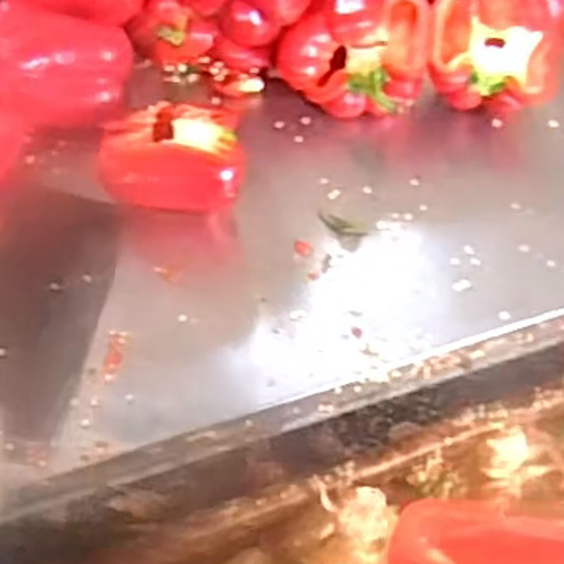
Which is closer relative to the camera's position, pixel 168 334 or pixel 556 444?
pixel 168 334

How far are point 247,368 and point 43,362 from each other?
11.9 cm

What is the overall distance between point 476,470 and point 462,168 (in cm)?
20.9

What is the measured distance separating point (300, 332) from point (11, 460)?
18.4 centimetres

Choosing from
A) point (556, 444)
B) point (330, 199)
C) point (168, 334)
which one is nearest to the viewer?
point (168, 334)

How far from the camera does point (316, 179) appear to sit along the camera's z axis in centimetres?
60.7

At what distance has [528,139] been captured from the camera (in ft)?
2.018

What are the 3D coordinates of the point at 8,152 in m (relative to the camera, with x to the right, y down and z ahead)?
(-0.172, -0.082, 0.568)

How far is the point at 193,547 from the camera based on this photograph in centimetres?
59.9

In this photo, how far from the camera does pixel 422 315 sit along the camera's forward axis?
21.90 inches

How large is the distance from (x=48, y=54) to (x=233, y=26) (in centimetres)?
11.8

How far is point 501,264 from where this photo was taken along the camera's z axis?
22.66 inches

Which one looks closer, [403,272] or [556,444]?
[403,272]

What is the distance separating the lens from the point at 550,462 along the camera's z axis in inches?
26.15

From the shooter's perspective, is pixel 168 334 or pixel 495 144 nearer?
pixel 168 334

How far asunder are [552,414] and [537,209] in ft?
0.507

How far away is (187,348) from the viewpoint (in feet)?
1.772

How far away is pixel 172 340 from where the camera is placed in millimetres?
542

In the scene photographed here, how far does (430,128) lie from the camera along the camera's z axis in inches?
24.16

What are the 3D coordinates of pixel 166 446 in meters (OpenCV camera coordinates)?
(-0.065, 0.093, 0.513)

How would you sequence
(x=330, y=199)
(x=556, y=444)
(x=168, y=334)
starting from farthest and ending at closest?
(x=556, y=444)
(x=330, y=199)
(x=168, y=334)

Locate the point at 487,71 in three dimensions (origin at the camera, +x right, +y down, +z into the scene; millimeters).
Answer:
(124, -129, 603)

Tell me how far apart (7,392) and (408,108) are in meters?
0.312
